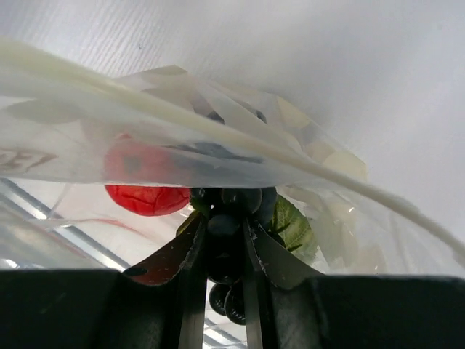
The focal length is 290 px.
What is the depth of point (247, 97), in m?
0.221
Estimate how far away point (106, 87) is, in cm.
22.0
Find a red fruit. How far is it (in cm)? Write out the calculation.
Pixel: (141, 200)
Edge pixels: (146, 215), (147, 187)
Span in the image = sqrt((147 - 146)**2 + (215 - 187)**2) = 28 px
True span ~ 1.9 cm
Distance from the camera = focal length * true span / span in the image = 290 * 1.9 / 28 = 19.7 cm
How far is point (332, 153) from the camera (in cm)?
22.6
